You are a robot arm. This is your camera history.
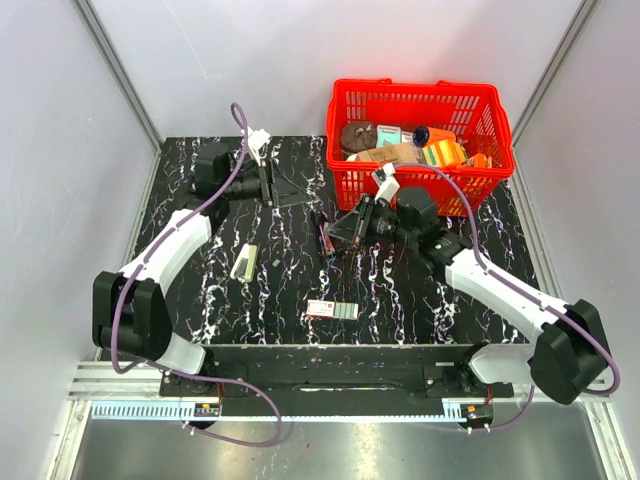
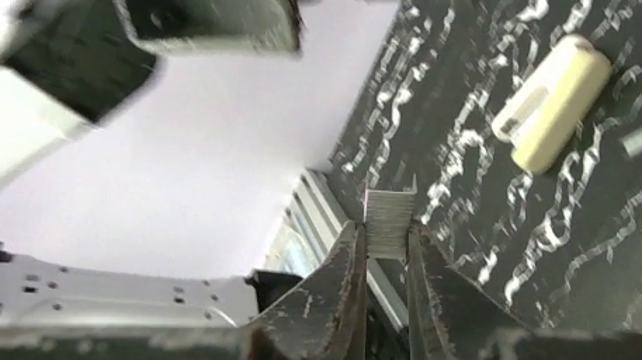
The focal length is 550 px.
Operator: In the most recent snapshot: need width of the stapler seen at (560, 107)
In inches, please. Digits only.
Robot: 2.1
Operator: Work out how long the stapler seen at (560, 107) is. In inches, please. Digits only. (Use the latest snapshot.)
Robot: 4.0
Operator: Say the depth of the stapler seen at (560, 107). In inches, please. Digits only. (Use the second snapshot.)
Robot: 16.3
